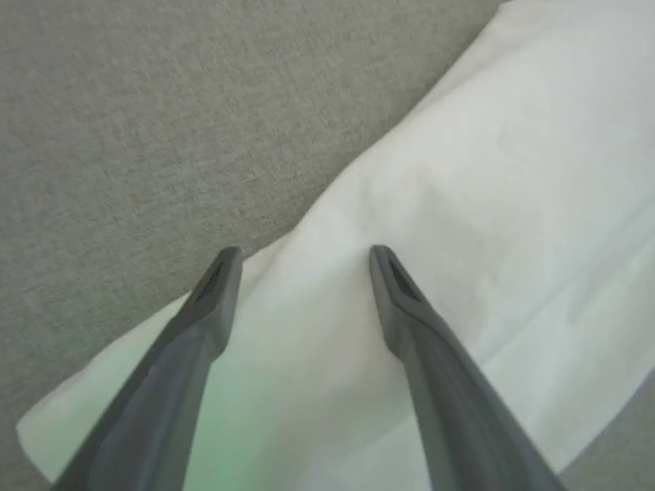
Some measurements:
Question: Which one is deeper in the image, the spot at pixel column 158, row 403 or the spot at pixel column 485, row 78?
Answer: The spot at pixel column 485, row 78.

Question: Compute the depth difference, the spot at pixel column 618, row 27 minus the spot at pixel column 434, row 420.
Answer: 0.089 m.

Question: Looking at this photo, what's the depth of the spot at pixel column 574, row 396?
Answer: 0.138 m.

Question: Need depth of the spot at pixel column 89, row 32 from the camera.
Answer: 0.118 m.

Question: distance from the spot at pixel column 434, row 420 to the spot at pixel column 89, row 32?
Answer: 0.173 m.

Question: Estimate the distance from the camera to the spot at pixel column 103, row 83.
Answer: 0.117 m.

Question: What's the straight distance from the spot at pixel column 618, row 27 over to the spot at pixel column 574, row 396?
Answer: 0.167 m.

